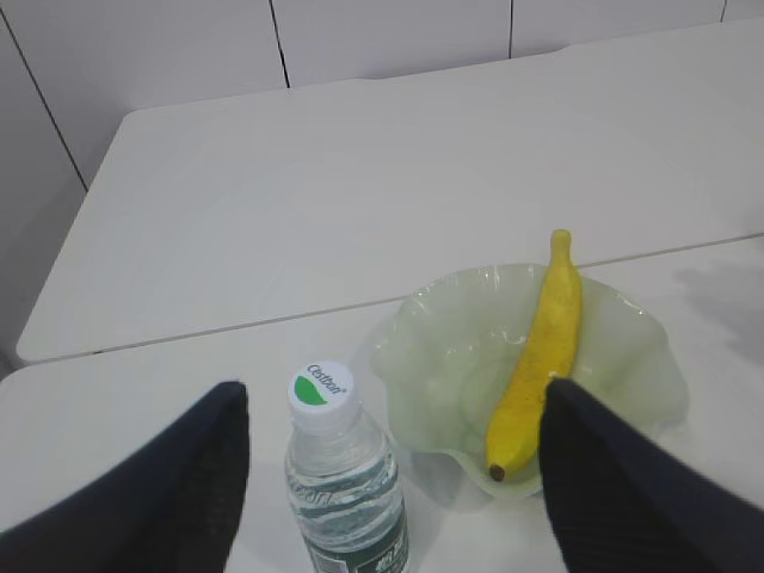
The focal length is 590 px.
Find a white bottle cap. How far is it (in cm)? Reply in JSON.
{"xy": [325, 405], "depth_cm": 25.2}
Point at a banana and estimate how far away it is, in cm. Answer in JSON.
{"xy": [547, 357], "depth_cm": 44.7}
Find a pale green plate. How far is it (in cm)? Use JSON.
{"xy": [447, 352], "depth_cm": 49.1}
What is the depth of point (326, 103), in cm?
97.4
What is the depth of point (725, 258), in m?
0.579
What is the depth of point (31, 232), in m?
1.124
